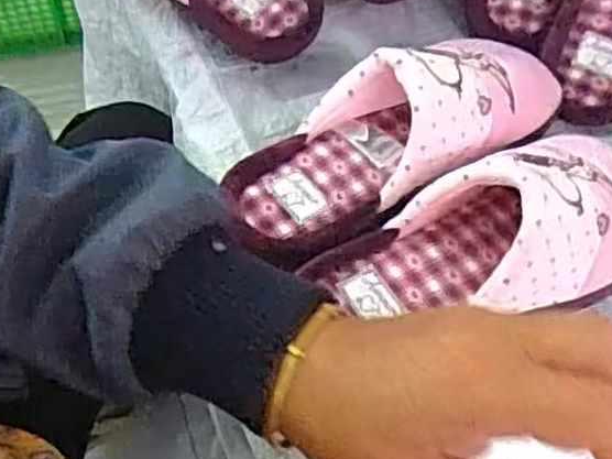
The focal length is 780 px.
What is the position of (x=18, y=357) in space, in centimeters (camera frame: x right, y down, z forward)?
(-12.3, 5.4, 33.6)

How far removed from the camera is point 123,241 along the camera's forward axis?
0.312 m

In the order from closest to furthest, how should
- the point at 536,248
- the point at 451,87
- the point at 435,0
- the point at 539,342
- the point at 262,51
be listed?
the point at 539,342 → the point at 536,248 → the point at 451,87 → the point at 262,51 → the point at 435,0

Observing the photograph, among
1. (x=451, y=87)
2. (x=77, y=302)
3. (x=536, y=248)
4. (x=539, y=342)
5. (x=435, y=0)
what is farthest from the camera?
(x=435, y=0)

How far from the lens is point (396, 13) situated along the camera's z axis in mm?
591

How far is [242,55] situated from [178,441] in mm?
512

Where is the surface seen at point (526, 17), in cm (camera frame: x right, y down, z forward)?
(16.1, -15.6, 57.4)

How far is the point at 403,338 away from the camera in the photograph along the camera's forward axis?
30.2 cm

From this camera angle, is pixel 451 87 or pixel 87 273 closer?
pixel 87 273

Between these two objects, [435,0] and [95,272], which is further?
[435,0]

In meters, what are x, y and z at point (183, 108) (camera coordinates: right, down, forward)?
(-0.085, -0.084, 0.535)

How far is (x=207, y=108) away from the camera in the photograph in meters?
0.529

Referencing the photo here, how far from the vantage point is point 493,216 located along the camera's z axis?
476 millimetres

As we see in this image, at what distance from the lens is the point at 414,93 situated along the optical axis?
1.488 feet

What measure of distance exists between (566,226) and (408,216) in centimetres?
8.3

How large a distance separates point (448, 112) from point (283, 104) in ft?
0.413

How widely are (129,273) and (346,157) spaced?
0.211 m

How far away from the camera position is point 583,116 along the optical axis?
0.553m

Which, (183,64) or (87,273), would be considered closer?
(87,273)

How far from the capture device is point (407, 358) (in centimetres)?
29.0

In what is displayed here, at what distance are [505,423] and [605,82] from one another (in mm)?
353

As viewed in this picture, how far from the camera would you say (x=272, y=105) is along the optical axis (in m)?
0.535

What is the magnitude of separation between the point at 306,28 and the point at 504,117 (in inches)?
5.67
